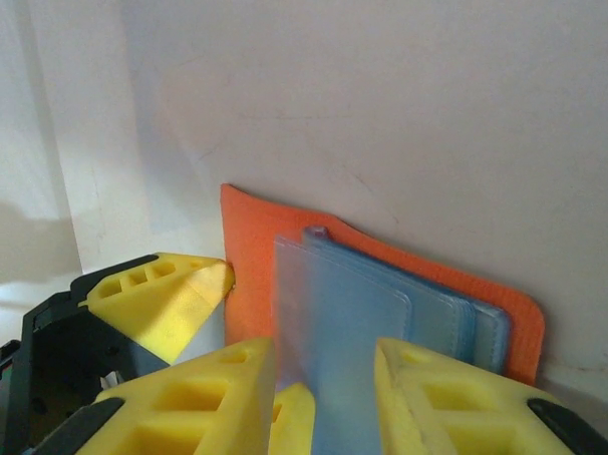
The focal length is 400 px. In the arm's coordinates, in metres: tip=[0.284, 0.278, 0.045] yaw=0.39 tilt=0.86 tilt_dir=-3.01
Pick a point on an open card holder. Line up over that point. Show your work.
Open card holder: at (246, 246)
Going straight down, the gripper lands at: (393, 319)
Error right in the picture: about -0.086 m
Error up in the picture: about -0.004 m
Picture right, in the arm's axes = (cos(yaw), sin(yaw)) = (cos(0.39), sin(0.39)) = (0.925, 0.380)
Picture up, in the arm's axes = (-sin(yaw), cos(yaw)) = (-0.380, 0.925)
Move = error right * picture right + error up * picture up = -0.086 * (0.925, 0.380) + (-0.004) * (-0.380, 0.925) = (-0.078, -0.036) m
Target = tip + move = (0.284, 0.278) + (-0.078, -0.036) = (0.206, 0.242) m
Distance to move = sqrt((-0.078)^2 + (-0.036)^2) = 0.086 m
Lined up before the move (within 0.02 m)? 0.086 >= 0.02, so no
